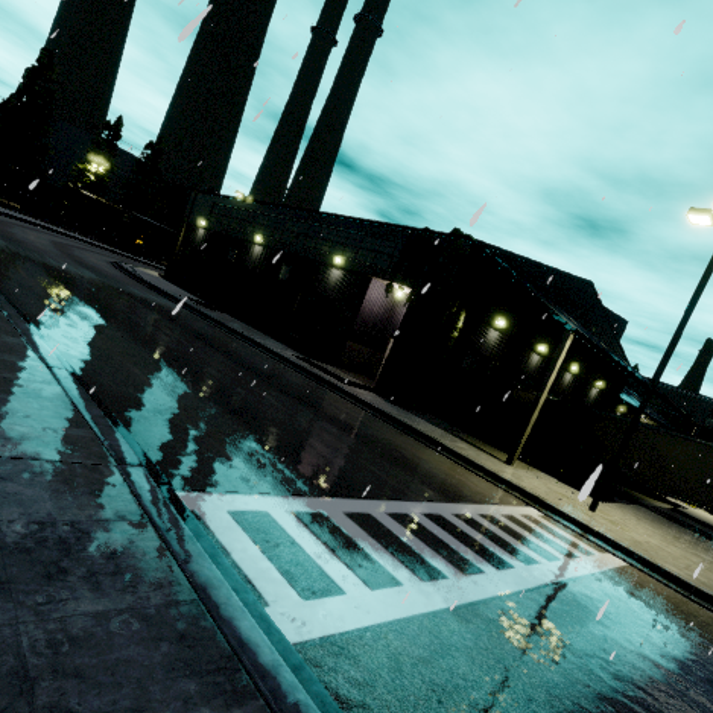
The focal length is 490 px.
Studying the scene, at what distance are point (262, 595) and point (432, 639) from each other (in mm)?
1944

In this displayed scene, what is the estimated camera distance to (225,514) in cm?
616

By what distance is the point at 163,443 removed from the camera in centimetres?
774

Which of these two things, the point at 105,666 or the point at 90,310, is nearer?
the point at 105,666

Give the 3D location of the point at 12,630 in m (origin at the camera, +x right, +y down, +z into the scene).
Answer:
(-2.17, 1.74, 3.03)

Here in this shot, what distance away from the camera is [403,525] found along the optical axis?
8.13 metres

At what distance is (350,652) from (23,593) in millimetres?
2709

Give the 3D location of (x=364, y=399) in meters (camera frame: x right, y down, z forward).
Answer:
(0.34, 1.81, 19.41)

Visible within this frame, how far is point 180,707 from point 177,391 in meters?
8.75

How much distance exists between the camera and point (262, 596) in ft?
15.5

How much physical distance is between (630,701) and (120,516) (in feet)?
20.0

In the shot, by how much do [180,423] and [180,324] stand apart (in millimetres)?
13888

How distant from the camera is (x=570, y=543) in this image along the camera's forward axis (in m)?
11.1

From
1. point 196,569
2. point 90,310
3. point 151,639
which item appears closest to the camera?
point 151,639

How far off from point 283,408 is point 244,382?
2060 millimetres

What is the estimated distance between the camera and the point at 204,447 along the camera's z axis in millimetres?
8206

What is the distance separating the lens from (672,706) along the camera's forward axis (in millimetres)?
5436

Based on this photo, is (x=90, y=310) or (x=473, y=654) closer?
(x=473, y=654)

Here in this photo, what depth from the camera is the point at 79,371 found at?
9.75 m

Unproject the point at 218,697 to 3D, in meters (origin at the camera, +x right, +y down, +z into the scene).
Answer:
(-0.91, 2.25, 3.04)

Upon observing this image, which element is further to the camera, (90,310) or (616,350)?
(616,350)

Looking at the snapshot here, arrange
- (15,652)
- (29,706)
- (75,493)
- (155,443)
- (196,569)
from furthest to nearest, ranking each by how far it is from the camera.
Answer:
1. (155,443)
2. (75,493)
3. (196,569)
4. (15,652)
5. (29,706)

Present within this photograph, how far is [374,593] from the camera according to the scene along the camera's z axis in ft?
18.2
